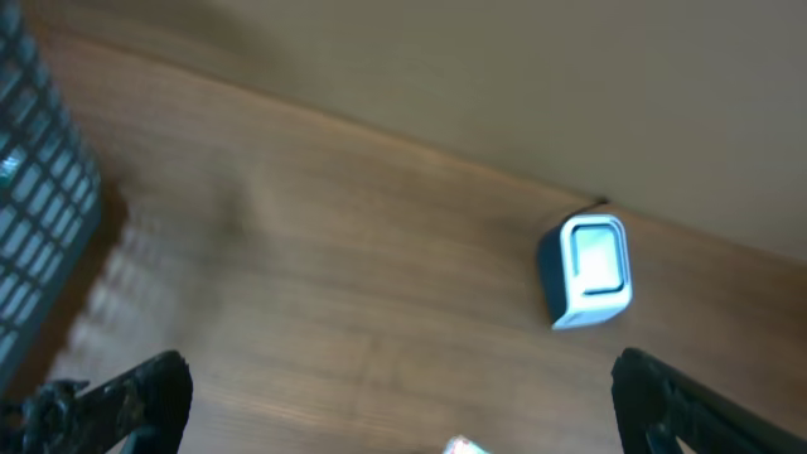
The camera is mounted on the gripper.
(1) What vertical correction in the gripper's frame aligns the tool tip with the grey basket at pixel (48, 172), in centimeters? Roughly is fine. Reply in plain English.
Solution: Shift 3 cm down.
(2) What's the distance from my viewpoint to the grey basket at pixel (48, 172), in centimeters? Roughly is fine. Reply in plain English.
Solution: Around 33 cm.
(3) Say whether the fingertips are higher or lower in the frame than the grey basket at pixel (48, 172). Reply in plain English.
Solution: The fingertips are lower in the frame.
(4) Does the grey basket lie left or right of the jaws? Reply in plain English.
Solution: From what I can see, left.
